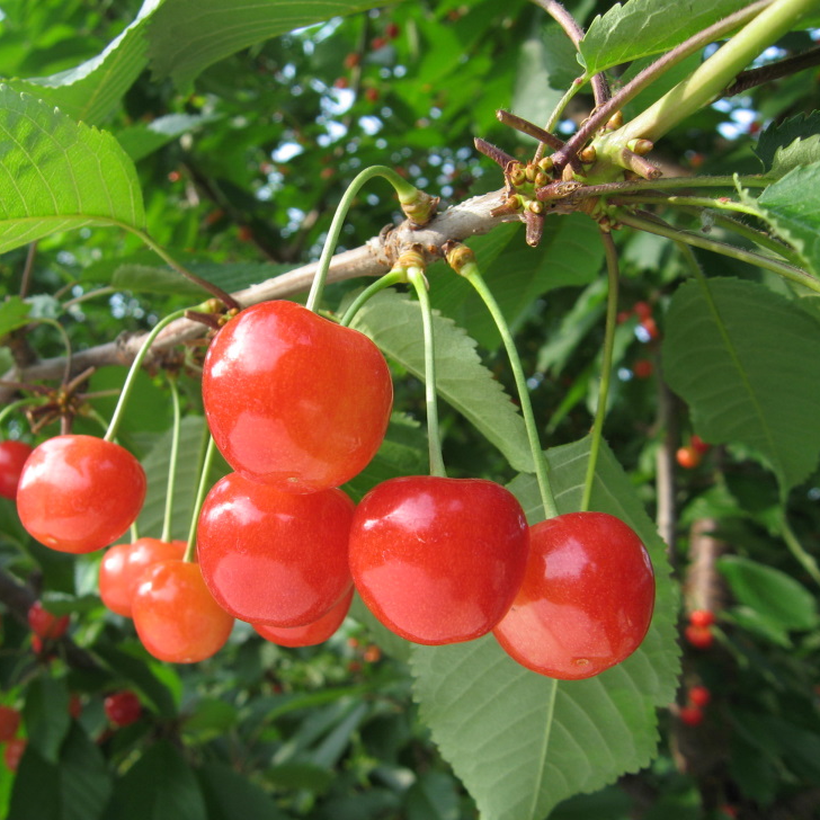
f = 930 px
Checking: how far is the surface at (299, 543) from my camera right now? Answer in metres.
0.114 metres
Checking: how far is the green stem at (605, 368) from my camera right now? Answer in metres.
0.142 metres
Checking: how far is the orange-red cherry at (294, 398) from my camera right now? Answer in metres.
0.104 metres
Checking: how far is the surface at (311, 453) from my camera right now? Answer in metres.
0.105 metres
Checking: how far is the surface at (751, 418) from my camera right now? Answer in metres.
0.201 metres
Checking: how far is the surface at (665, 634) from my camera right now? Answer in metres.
0.151 metres
